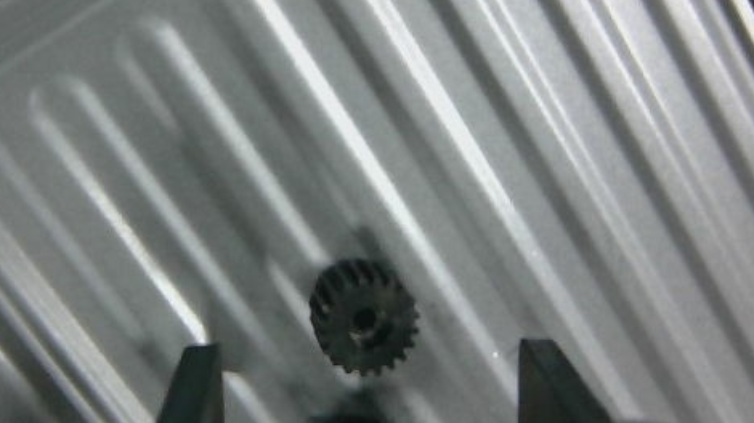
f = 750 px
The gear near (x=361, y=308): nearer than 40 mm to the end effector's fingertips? Yes.
